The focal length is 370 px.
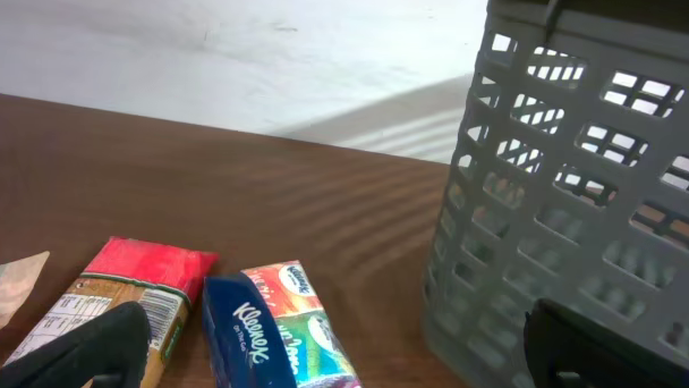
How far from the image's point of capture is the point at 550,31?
0.162 meters

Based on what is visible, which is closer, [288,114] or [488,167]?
[488,167]

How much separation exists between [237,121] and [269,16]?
0.559ft

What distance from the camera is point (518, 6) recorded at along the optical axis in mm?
171

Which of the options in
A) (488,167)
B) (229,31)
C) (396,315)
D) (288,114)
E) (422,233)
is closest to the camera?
(488,167)

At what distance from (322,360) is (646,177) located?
183 mm

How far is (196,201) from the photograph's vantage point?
0.419m

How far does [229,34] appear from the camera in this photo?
0.529 metres

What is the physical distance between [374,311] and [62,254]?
275mm

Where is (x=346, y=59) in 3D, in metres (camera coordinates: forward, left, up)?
(0.558, -0.003, 0.204)

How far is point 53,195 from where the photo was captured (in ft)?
1.239

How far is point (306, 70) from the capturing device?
0.563m

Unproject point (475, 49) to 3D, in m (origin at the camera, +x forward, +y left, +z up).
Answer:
(0.562, -0.202, 0.223)

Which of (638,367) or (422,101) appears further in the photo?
(422,101)

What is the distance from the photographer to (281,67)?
1.831ft

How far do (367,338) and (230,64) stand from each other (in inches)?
17.40

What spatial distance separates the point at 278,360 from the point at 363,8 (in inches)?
19.00

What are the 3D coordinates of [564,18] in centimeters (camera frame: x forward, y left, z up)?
(15.6, -9.5, 7.5)

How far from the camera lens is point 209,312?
9.58 inches

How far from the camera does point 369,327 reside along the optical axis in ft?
1.035

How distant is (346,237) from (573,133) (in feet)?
0.926

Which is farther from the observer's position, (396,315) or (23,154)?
(23,154)

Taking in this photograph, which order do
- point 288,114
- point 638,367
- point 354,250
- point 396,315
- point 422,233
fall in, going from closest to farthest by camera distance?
point 638,367, point 396,315, point 354,250, point 422,233, point 288,114
